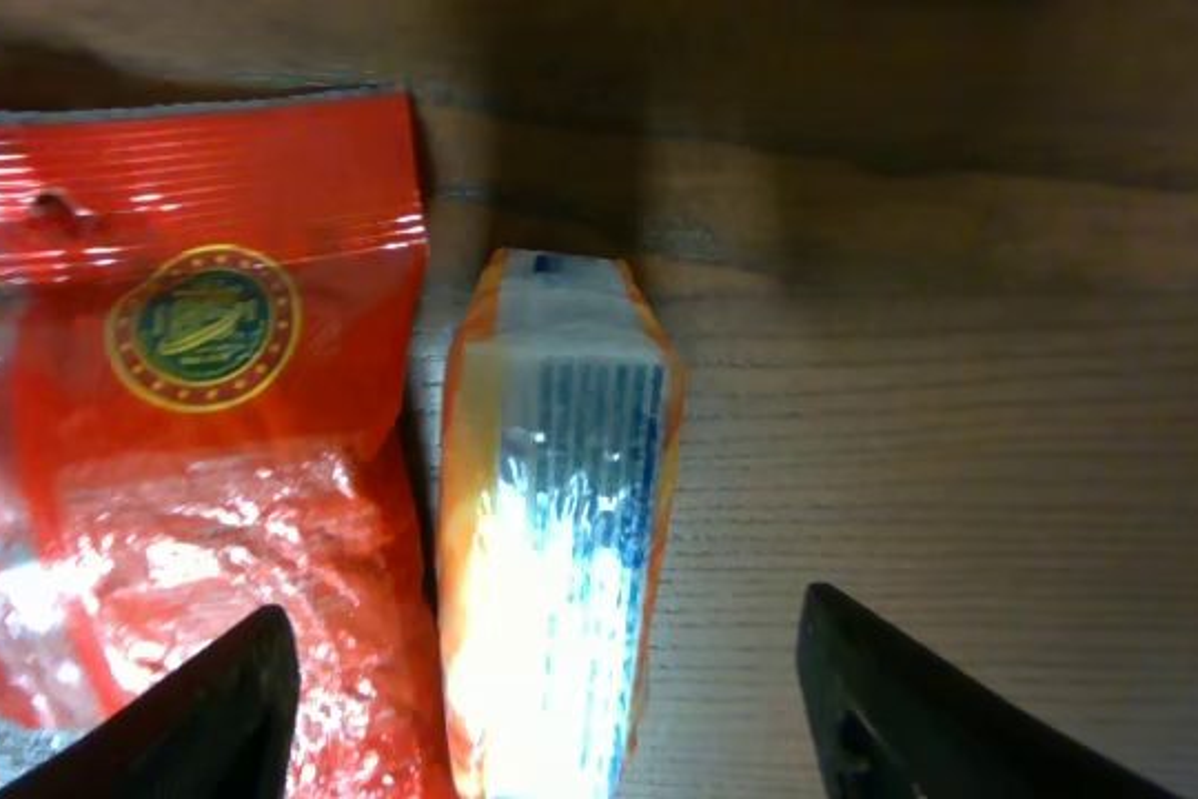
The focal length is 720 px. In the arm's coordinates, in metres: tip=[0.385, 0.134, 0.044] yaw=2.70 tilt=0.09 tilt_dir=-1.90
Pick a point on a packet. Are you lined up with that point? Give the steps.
Packet: at (564, 391)
Where the gripper would land: (529, 650)
Error right in the image ~ 0.004 m
Error up in the image ~ 0.037 m
Image right, in the arm's axes = (cos(yaw), sin(yaw)) = (cos(2.70), sin(2.70)) = (-0.904, 0.427)
Image up, in the arm's axes = (-sin(yaw), cos(yaw)) = (-0.427, -0.904)
Move = error right * image right + error up * image up = 0.004 * (-0.904, 0.427) + 0.037 * (-0.427, -0.904) = (-0.019, -0.032) m
Target = tip + move = (0.385, 0.134) + (-0.019, -0.032) = (0.366, 0.102) m
Distance to move = sqrt((-0.019)**2 + (-0.032)**2) = 0.037 m
Lined up (within 0.02 m)? 0.037 >= 0.02, so no
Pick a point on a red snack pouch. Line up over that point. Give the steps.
Red snack pouch: at (116, 389)
Where the gripper would land: (529, 650)
Error right in the image ~ -0.064 m
Error up in the image ~ 0.030 m
Image right, in the arm's axes = (cos(yaw), sin(yaw)) = (cos(2.70), sin(2.70)) = (-0.904, 0.427)
Image up, in the arm's axes = (-sin(yaw), cos(yaw)) = (-0.427, -0.904)
Move = error right * image right + error up * image up = -0.064 * (-0.904, 0.427) + 0.030 * (-0.427, -0.904) = (0.045, -0.054) m
Target = tip + move = (0.385, 0.134) + (0.045, -0.054) = (0.430, 0.080) m
Distance to move = sqrt(0.045**2 + (-0.054)**2) = 0.070 m
Already lined up (within 0.02 m)? 0.070 >= 0.02, so no
